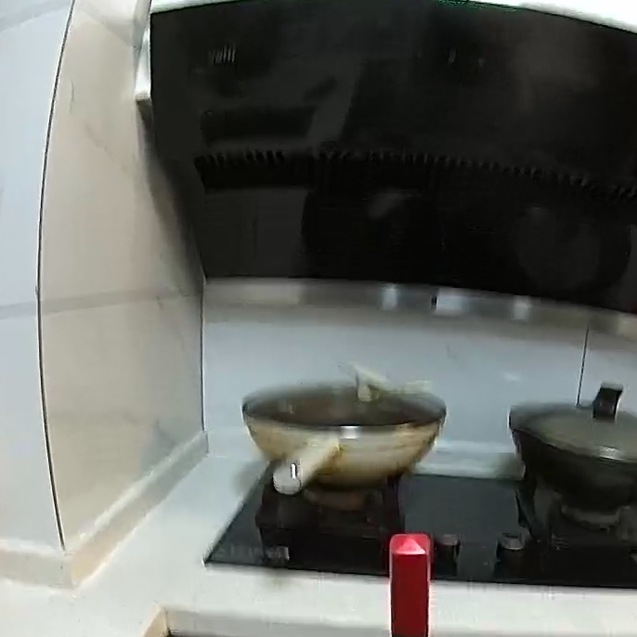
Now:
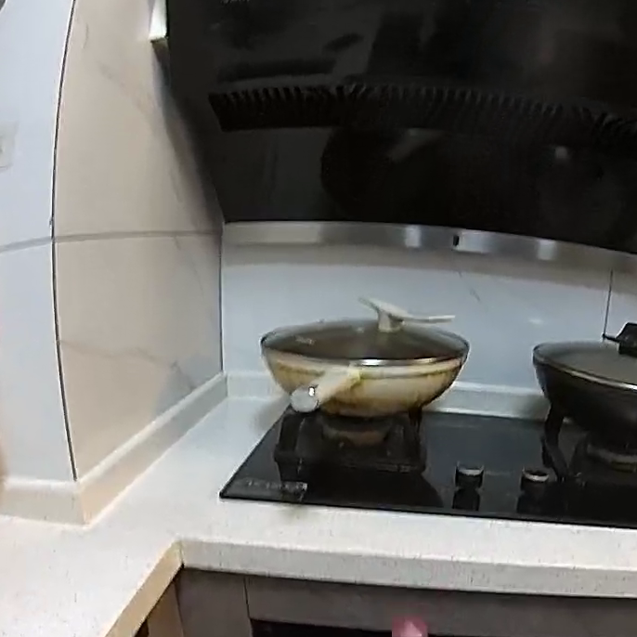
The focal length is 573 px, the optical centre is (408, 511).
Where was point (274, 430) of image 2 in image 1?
[255, 494]
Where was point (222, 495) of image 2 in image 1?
[206, 561]
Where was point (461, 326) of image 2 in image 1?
[437, 388]
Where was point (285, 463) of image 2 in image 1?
[267, 528]
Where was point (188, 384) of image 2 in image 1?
[169, 444]
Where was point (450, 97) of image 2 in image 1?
[430, 160]
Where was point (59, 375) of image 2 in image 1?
[46, 444]
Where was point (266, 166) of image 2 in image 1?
[248, 227]
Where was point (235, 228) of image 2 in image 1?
[216, 286]
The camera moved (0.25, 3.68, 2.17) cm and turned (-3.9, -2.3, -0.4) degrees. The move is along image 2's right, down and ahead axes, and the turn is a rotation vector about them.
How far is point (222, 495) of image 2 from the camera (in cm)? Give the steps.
In image 1: (206, 561)
Lens distortion: too large to triangulate
Depth by eye ≈ 73.8 cm
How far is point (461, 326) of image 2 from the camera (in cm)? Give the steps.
In image 1: (437, 388)
Lens distortion: too large to triangulate
Depth by eye ≈ 110.2 cm
